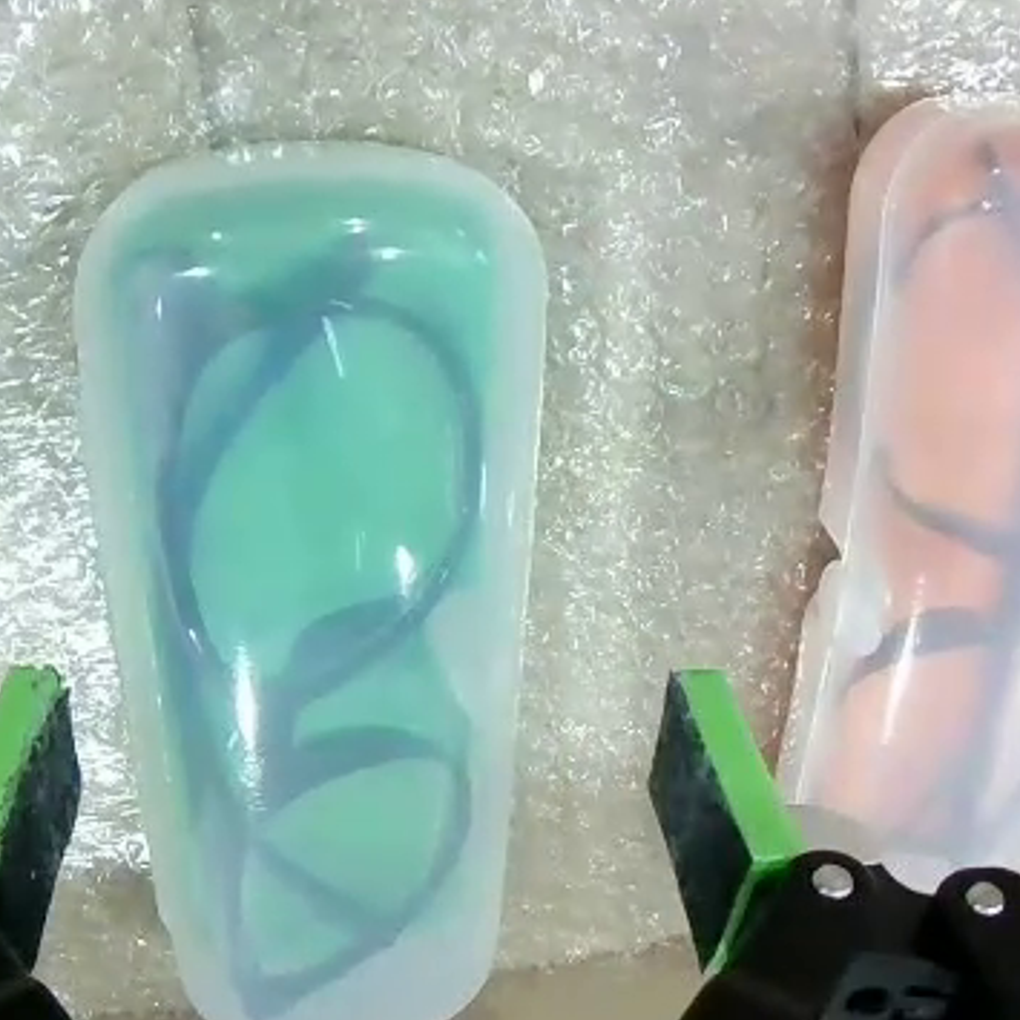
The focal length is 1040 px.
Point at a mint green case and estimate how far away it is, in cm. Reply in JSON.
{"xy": [314, 599], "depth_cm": 15.2}
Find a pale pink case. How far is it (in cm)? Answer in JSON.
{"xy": [1001, 507], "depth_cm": 15.0}
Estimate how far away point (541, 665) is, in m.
0.18
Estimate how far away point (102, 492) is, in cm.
15.7
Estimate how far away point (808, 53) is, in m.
0.14
